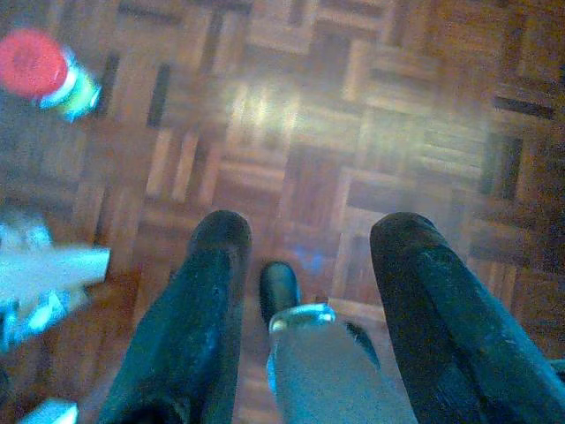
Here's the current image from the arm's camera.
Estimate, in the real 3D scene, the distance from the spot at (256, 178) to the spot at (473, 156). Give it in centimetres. 41.8 centimetres
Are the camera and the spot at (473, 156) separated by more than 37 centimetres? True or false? true
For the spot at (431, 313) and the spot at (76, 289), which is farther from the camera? the spot at (76, 289)
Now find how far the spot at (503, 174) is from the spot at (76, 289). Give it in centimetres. 82.7 centimetres
